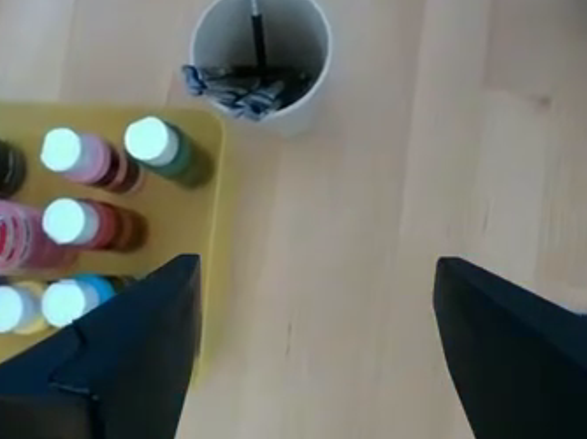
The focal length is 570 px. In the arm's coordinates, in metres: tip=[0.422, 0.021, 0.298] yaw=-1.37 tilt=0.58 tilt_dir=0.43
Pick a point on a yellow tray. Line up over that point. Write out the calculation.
Yellow tray: at (190, 218)
Spot straight below the gripper: (343, 299)
Gap right in the image ≈ -0.113 m
Gap up in the image ≈ 0.061 m
Image right, in the arm's axes = (cos(yaw), sin(yaw)) = (cos(-1.37), sin(-1.37)) = (0.199, -0.980)
Image up, in the arm's axes = (-sin(yaw), cos(yaw)) = (0.980, 0.199)
Move = gap right * image right + gap up * image up = -0.113 * (0.199, -0.980) + 0.061 * (0.980, 0.199) = (0.037, 0.123) m
New position = tip + move = (0.422, 0.021) + (0.037, 0.123) = (0.459, 0.144) m
Length of the move = sqrt(0.037^2 + 0.123^2) = 0.128 m
Already lined up (within 0.02 m)? 0.128 >= 0.02, so no
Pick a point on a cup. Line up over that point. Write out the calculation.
Cup: at (296, 23)
Spot straight below the gripper: (343, 299)
Gap right in the image ≈ -0.023 m
Gap up in the image ≈ 0.165 m
Image right, in the arm's axes = (cos(yaw), sin(yaw)) = (cos(-1.37), sin(-1.37)) = (0.199, -0.980)
Image up, in the arm's axes = (-sin(yaw), cos(yaw)) = (0.980, 0.199)
Move = gap right * image right + gap up * image up = -0.023 * (0.199, -0.980) + 0.165 * (0.980, 0.199) = (0.157, 0.055) m
New position = tip + move = (0.422, 0.021) + (0.157, 0.055) = (0.579, 0.076) m
Length of the move = sqrt(0.157^2 + 0.055^2) = 0.166 m
Already lined up (within 0.02 m)? 0.166 >= 0.02, so no
